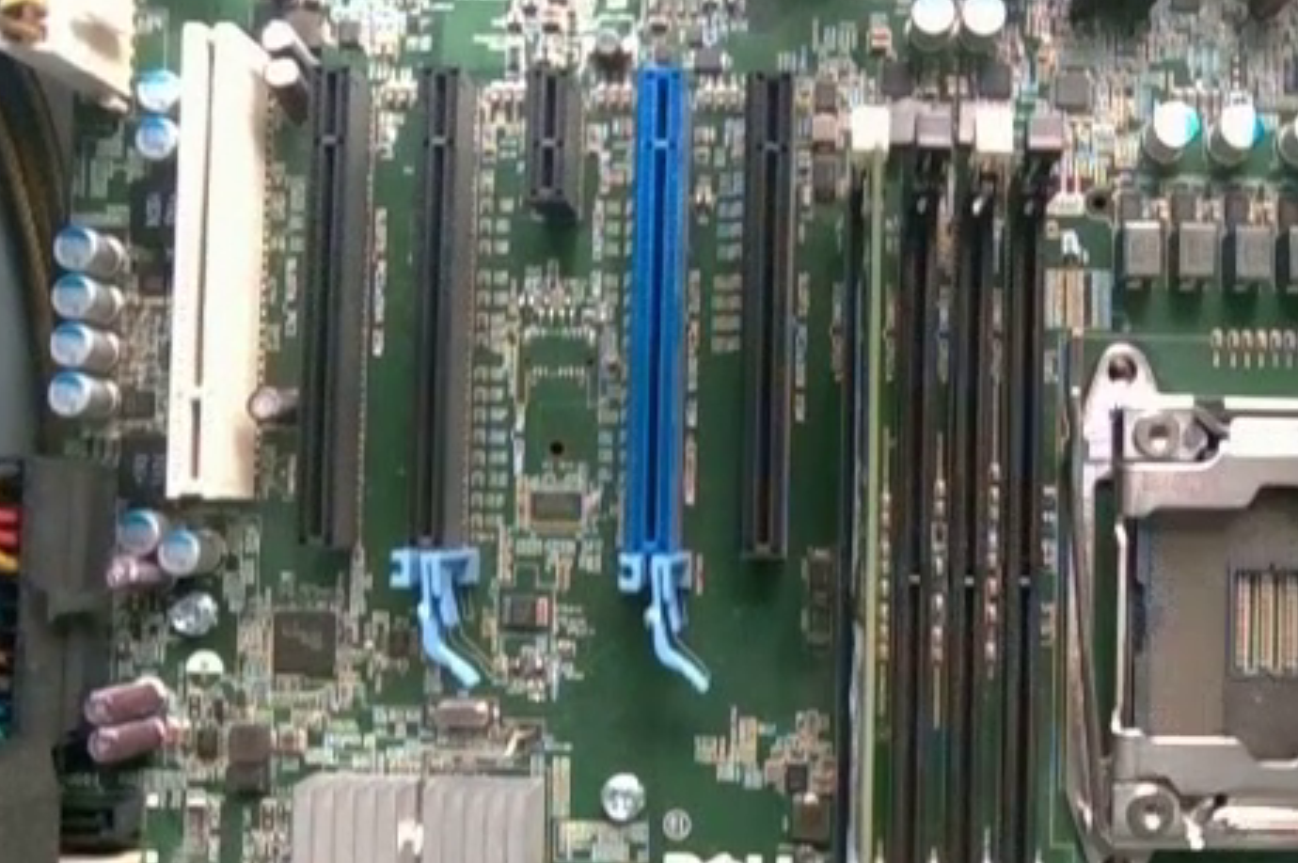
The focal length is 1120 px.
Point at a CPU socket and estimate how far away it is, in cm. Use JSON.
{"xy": [1265, 604], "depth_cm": 21.0}
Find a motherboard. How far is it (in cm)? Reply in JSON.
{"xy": [777, 407], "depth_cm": 20.9}
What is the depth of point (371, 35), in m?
0.215
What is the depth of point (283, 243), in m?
0.214
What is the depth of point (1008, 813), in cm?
20.9
